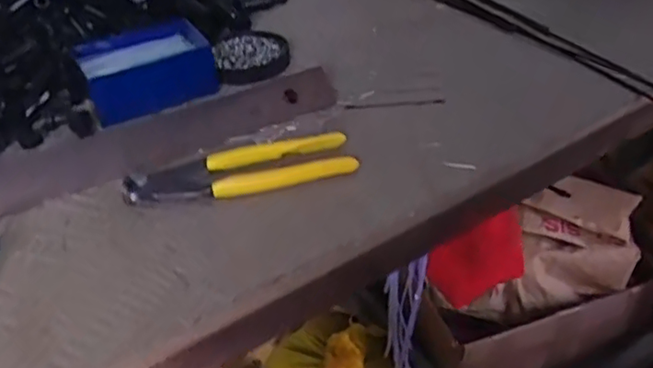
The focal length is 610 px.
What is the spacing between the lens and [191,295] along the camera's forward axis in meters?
0.364

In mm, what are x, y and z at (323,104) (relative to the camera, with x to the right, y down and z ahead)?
(-3, -68, 519)

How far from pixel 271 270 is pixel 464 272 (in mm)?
500

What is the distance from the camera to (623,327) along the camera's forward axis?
1.106 metres

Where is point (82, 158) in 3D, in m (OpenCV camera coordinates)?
(-0.194, -0.020, 0.485)

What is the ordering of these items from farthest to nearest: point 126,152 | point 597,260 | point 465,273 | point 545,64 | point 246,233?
point 597,260 > point 465,273 > point 545,64 > point 126,152 > point 246,233

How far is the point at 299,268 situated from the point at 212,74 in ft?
0.792

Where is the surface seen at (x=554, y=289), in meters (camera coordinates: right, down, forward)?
(0.414, 0.192, 1.110)

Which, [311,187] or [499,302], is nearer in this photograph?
[311,187]

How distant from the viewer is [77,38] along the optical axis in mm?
627

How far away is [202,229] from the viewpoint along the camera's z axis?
0.408 metres

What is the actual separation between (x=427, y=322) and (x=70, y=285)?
0.747 meters

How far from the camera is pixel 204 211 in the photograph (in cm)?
42.2

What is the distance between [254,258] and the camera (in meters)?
0.383

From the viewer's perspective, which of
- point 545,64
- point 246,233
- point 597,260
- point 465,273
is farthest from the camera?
point 597,260

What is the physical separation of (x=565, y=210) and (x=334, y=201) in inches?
30.02

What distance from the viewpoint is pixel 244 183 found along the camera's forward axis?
438mm

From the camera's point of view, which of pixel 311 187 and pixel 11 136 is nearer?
pixel 311 187

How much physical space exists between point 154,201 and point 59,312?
0.104 m

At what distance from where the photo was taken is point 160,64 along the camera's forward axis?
527 mm

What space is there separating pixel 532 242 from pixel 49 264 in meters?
0.889

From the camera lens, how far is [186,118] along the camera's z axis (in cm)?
51.4

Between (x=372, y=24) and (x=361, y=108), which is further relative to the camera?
(x=372, y=24)
